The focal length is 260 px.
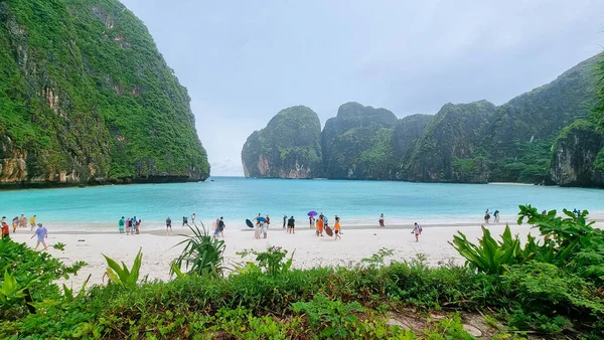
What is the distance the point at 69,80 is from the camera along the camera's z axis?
57.4 m

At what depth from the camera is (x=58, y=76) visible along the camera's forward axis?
178ft

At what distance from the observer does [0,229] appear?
47.1 feet

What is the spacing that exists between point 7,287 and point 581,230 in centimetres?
562

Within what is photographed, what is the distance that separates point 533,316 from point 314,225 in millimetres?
18316

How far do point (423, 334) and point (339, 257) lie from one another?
8927 millimetres

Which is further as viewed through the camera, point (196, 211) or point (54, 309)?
point (196, 211)

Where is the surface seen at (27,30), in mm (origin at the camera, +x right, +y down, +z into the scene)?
(-52990, -26933, 49969)

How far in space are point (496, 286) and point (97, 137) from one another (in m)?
77.3

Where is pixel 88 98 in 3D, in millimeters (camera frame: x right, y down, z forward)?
(-50238, -16904, 60750)

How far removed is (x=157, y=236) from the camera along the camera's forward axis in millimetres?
15586

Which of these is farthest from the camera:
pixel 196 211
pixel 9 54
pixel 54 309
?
pixel 9 54

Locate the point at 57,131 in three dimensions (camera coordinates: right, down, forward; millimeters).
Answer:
(-46920, -7449, 49719)

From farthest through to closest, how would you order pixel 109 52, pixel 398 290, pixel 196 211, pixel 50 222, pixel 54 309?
pixel 109 52, pixel 196 211, pixel 50 222, pixel 398 290, pixel 54 309

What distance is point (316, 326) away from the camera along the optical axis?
2176 mm

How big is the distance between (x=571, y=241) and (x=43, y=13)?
86.7 m

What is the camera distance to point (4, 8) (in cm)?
4694

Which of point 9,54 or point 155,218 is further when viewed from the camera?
point 9,54

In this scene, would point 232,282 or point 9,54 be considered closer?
point 232,282

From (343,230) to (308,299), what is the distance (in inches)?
627

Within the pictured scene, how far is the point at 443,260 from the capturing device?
32.3 ft

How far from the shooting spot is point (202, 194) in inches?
1857

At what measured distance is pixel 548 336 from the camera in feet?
7.04
